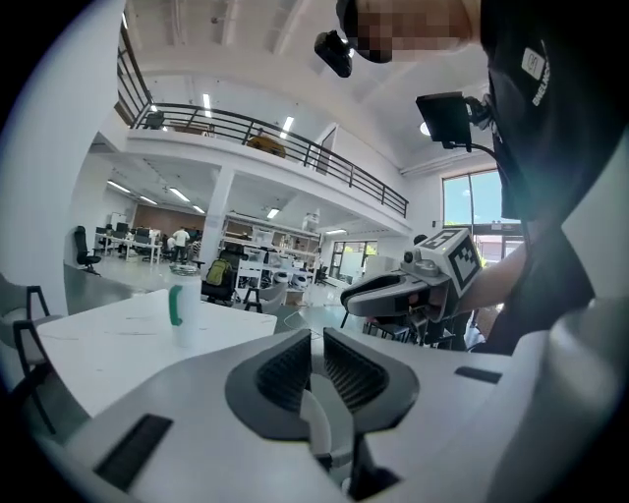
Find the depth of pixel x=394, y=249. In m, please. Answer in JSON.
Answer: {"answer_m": 5.130}
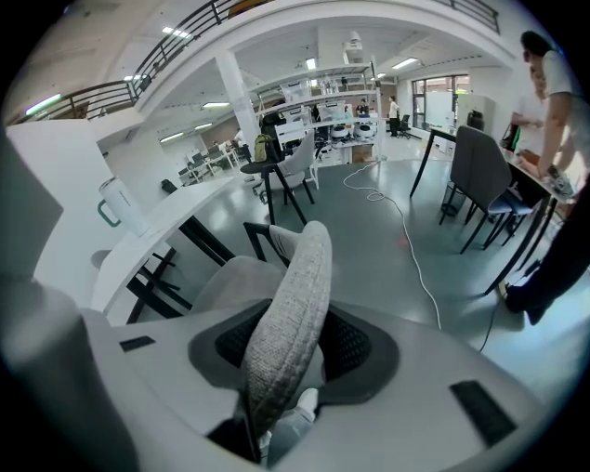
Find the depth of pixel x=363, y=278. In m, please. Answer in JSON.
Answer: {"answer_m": 0.859}
